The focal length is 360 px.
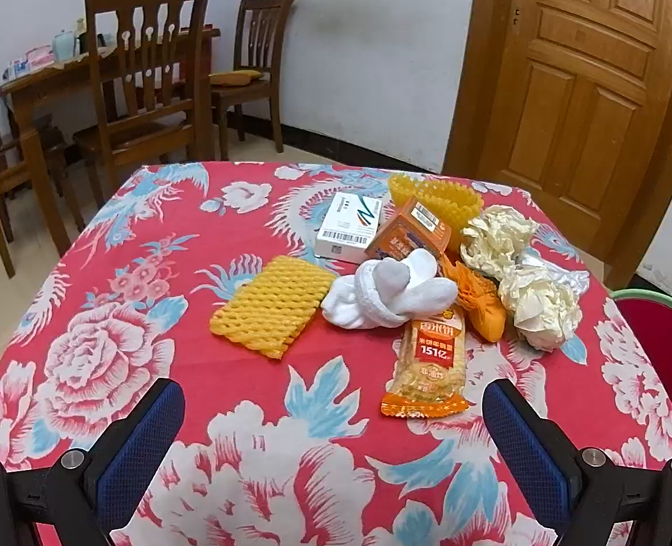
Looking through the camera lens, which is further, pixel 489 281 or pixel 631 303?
pixel 631 303

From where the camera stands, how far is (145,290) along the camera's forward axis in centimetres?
26.0

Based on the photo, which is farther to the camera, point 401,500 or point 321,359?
point 321,359

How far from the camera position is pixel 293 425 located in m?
0.188

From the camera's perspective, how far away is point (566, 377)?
0.221m

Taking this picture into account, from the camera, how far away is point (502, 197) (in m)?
0.450

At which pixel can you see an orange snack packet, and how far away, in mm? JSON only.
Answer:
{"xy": [426, 366], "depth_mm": 201}

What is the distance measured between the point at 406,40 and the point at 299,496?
1.623 m

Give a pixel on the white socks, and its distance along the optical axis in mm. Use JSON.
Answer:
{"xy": [390, 291], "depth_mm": 218}

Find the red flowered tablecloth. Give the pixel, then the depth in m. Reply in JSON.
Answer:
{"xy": [114, 363], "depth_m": 0.204}

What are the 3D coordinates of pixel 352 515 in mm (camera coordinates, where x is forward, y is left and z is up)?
(150, -8, -122)

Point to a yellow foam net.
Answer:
(271,306)

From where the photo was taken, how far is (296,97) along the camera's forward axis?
179.2 centimetres

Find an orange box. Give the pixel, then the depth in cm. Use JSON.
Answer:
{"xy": [410, 231], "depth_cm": 25.5}

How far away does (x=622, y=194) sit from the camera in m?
1.157

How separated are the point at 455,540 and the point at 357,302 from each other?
0.523 ft

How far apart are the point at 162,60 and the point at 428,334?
1099 millimetres

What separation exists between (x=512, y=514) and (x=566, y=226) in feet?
5.366

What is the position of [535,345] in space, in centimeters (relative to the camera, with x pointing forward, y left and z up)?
(23.3, -14.9, -5.4)

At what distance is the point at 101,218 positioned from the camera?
1.107 ft

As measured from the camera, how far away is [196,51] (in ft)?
3.016

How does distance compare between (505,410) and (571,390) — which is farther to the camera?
(571,390)

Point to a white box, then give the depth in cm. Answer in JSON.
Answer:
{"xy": [350, 226], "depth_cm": 31.4}
